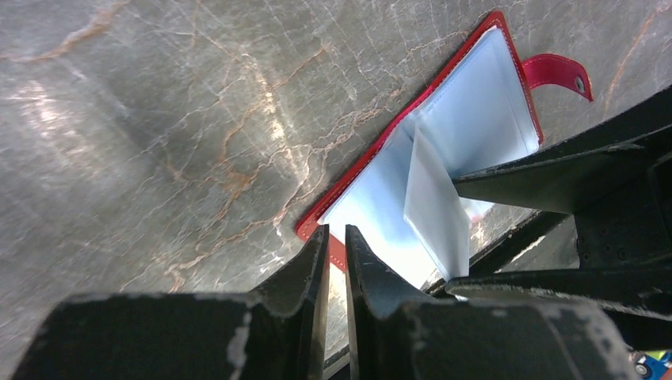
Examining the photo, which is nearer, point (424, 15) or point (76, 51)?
point (76, 51)

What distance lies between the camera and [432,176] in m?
0.173

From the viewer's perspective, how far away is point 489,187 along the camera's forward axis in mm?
192

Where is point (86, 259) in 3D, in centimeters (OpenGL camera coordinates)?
(-9.6, -2.5, -12.8)

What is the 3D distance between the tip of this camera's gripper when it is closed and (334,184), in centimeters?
3.0

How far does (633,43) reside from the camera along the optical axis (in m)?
0.260

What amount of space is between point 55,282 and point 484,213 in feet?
0.778

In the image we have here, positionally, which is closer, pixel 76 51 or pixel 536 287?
pixel 76 51

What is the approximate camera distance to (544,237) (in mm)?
299

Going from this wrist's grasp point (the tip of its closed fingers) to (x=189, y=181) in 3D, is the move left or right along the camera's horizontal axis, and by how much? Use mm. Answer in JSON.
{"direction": "left", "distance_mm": 59}

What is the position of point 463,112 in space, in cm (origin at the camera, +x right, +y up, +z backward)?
(6.8, 4.4, -19.0)

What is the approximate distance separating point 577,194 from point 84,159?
0.746 feet

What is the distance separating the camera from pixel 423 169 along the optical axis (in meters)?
0.166

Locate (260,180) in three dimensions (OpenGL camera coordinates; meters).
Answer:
(-0.036, 0.005, -0.151)

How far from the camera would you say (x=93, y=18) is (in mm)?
105

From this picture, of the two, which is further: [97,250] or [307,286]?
[97,250]

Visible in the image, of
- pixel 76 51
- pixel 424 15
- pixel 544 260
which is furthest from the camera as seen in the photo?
pixel 544 260

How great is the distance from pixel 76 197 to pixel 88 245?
1.9cm

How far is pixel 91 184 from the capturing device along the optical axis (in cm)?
12.0

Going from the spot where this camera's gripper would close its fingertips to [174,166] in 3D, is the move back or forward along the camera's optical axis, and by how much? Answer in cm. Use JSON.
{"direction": "back", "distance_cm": 1.8}

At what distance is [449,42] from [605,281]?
128 millimetres

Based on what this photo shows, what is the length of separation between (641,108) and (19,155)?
0.239 m

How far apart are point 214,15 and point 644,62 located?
33.6 centimetres

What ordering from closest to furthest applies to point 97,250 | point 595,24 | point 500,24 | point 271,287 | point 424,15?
point 271,287, point 97,250, point 424,15, point 500,24, point 595,24

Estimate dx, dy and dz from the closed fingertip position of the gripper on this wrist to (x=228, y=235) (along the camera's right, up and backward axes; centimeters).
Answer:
(-4.8, -0.1, -0.3)

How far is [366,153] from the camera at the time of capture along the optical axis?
0.568 feet

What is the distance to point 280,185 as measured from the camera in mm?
156
